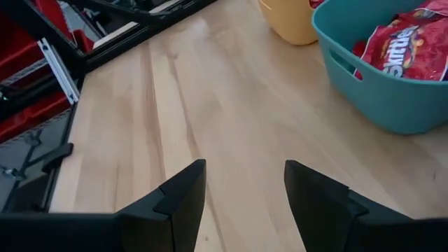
- axial distance tip to the teal bin seen at column 403, row 103: 6 cm.
- EE vertical move in image to aim at the teal bin seen at column 403, row 103: Up.
- the teal bin seen at column 403, row 103 lateral side: Right.
